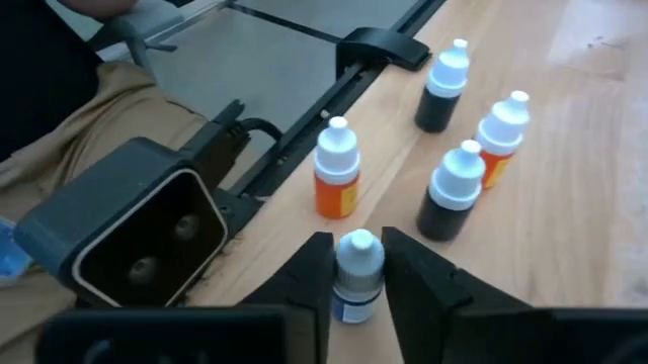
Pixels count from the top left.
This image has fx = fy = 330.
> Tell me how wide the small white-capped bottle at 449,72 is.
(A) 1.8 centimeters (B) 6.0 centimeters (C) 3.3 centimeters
A
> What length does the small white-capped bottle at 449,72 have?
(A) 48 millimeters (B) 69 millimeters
A
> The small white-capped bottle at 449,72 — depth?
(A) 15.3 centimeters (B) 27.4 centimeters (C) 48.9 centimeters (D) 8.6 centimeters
A
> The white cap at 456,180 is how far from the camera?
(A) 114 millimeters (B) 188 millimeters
A
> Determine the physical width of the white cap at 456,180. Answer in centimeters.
1.6 centimeters
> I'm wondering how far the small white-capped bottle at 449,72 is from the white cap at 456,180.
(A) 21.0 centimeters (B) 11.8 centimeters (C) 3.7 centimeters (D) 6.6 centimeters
D
